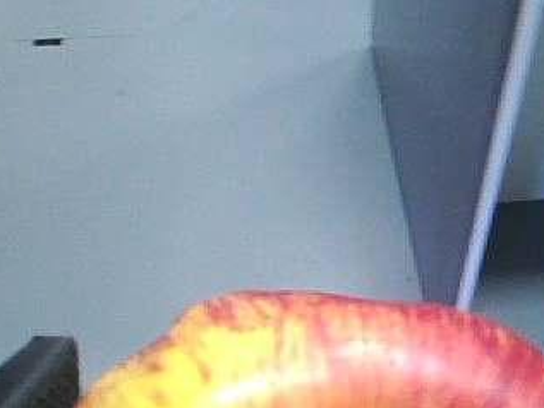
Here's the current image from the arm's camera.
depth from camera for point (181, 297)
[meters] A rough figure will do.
1.52 m

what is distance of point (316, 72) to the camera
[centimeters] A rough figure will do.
185 cm

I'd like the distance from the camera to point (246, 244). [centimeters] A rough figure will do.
158 cm

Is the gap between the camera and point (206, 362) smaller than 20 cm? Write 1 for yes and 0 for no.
1

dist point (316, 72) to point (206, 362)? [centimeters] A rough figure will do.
178 cm

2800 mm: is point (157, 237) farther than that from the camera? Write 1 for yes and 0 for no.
0

